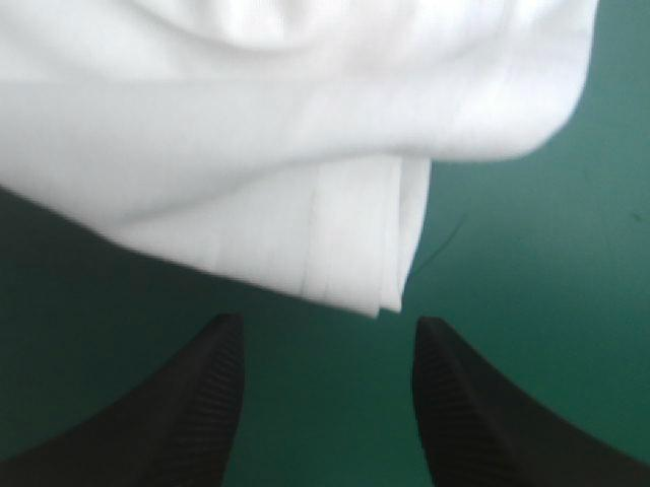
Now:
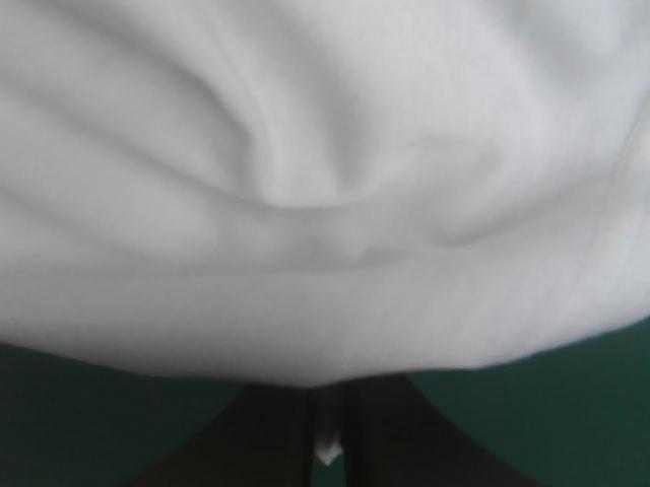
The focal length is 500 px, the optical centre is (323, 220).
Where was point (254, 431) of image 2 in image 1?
on the gripper
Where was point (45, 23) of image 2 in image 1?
out of view
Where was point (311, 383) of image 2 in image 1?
on the gripper
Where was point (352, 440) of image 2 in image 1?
on the gripper
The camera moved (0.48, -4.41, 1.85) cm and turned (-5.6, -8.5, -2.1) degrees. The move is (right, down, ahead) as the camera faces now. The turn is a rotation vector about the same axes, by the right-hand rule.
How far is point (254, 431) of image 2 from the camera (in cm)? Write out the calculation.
In image 1: it moves with the camera, so can't triangulate
Depth ≈ 7.2 cm
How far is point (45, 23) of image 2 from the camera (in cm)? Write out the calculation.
In image 1: out of view, so can't triangulate
Depth ≈ 8.8 cm
